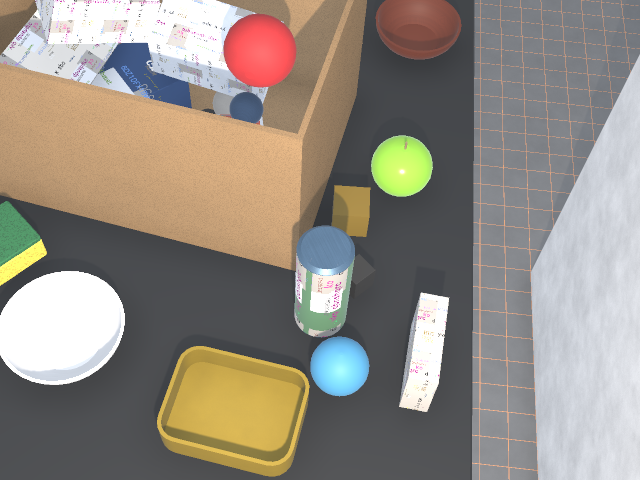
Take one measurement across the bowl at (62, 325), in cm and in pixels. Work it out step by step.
True size ≈ 11.3 cm
Edges: (62, 272), (62, 383)
Apparent size = 383 − 272 = 111 px
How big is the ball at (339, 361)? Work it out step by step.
True size ≈ 5.4 cm
Edges: (339, 337), (339, 395)
Apparent size = 395 − 337 = 58 px
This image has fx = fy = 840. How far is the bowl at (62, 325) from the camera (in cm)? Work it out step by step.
Distance from the camera = focal length × true size ÷ apparent size = 840 × 11.3 ÷ 111 = 85.5 cm
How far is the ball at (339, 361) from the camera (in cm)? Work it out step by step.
Distance from the camera = focal length × true size ÷ apparent size = 840 × 5.4 ÷ 58 = 78.2 cm
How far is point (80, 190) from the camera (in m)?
0.880
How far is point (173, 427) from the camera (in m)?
0.798
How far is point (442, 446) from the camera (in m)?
0.802
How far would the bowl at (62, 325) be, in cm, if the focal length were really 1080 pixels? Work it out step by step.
Distance from the camera = focal length × true size ÷ apparent size = 1080 × 11.3 ÷ 111 = 109.9 cm
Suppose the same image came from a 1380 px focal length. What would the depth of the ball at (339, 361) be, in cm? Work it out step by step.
Distance from the camera = focal length × true size ÷ apparent size = 1380 × 5.4 ÷ 58 = 128.5 cm
